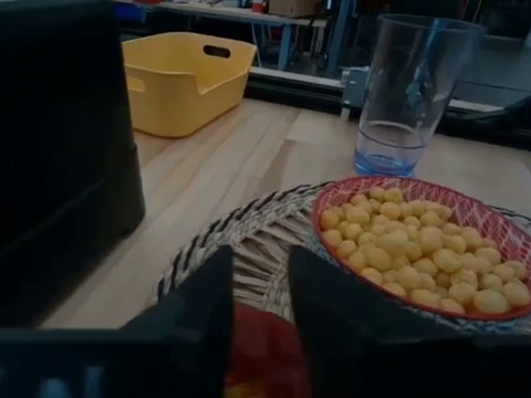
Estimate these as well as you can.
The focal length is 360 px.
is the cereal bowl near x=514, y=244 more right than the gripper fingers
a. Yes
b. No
a
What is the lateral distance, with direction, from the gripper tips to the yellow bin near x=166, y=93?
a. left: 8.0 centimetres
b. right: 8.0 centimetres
a
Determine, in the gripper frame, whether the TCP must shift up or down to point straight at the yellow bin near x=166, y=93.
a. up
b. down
a
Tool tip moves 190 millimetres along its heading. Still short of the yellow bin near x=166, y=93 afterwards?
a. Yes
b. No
a
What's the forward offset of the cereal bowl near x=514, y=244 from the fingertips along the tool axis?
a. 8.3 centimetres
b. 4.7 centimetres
a
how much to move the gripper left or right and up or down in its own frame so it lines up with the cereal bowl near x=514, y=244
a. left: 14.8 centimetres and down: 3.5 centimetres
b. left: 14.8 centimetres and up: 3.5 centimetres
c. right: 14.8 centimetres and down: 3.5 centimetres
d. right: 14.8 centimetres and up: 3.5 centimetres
c
